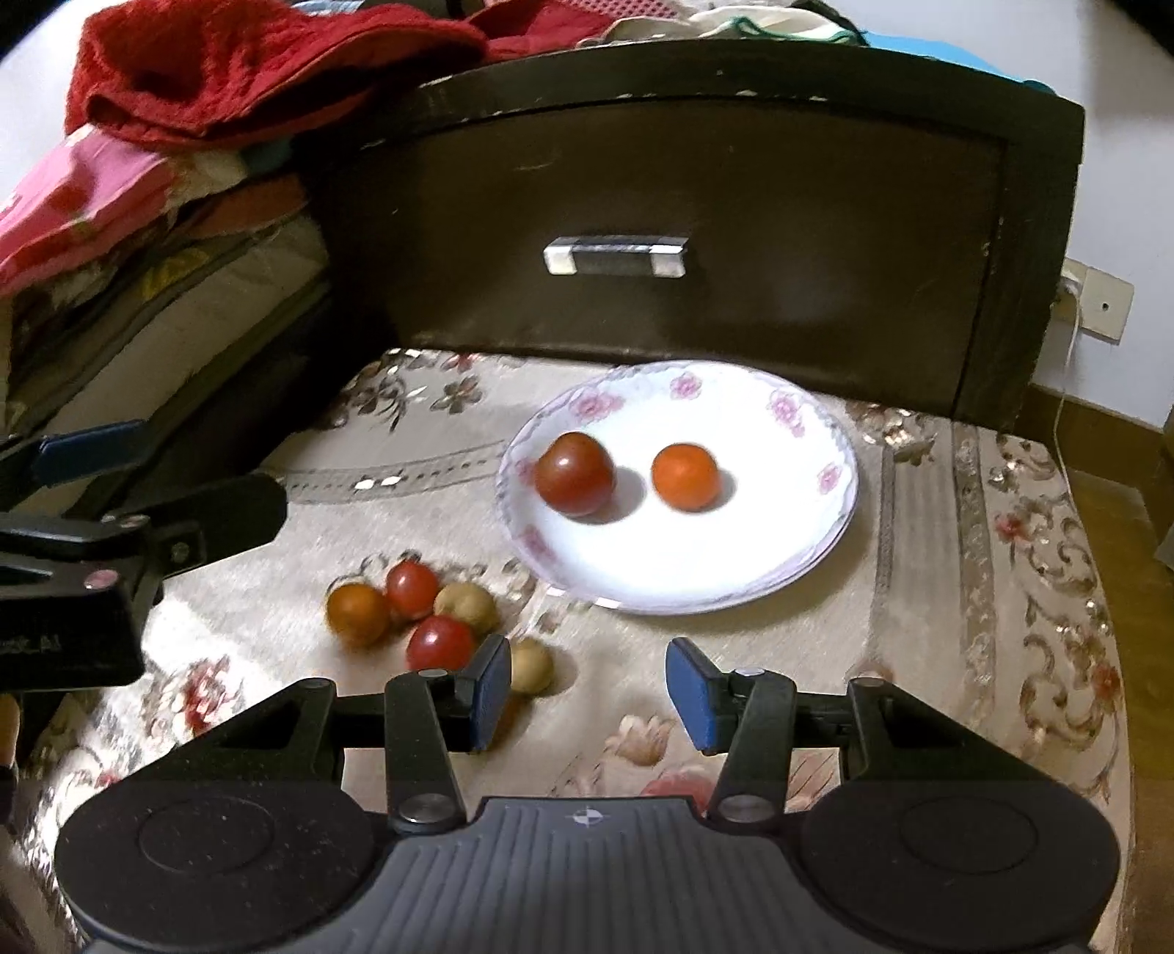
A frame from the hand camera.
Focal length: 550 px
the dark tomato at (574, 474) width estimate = 4.3 centimetres.
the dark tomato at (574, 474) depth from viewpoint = 26.6 centimetres.
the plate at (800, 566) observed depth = 20.9 centimetres.
